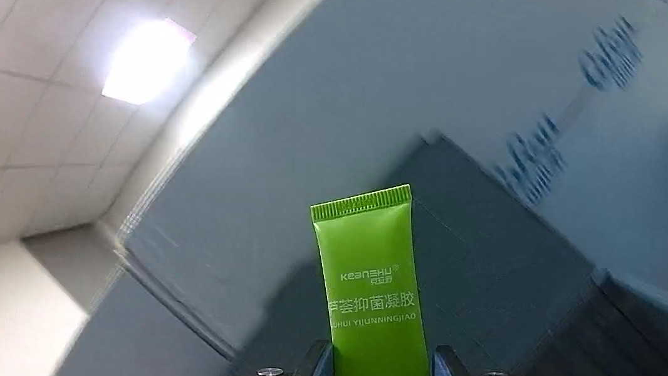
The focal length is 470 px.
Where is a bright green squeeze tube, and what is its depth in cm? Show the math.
Pixel: (363, 235)
Edge pixels: (333, 343), (423, 333)
Apparent size = sqrt((423 - 333)**2 + (343 - 333)**2) = 91 px
True size ~ 2.5 cm
Depth = focal length * true size / apparent size = 470 * 2.5 / 91 = 12.9 cm
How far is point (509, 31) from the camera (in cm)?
21.7
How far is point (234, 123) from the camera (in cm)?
20.9
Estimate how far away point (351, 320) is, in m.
0.131
